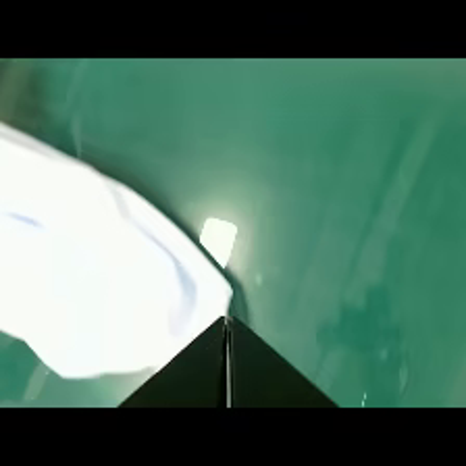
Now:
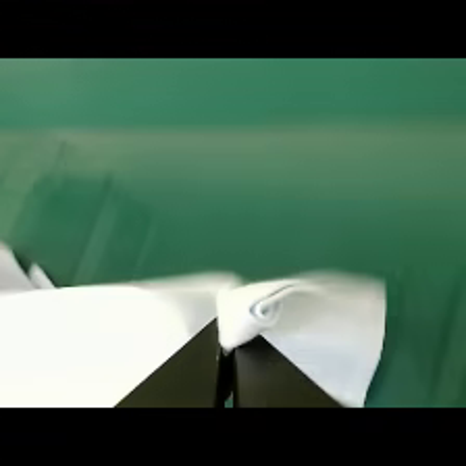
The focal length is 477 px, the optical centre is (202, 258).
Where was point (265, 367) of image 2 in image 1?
on the gripper
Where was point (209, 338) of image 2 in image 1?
on the gripper
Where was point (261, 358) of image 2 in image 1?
on the gripper
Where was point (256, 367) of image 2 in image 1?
on the gripper
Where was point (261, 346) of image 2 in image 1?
on the gripper
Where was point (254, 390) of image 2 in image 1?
on the gripper
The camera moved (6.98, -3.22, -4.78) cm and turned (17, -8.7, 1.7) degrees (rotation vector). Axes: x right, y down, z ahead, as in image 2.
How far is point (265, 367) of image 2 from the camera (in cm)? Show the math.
In image 1: it moves with the camera, so can't triangulate
Depth by eye ~ 12.3 cm
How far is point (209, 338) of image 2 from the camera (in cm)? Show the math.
In image 1: it moves with the camera, so can't triangulate
Depth by eye ~ 14.6 cm
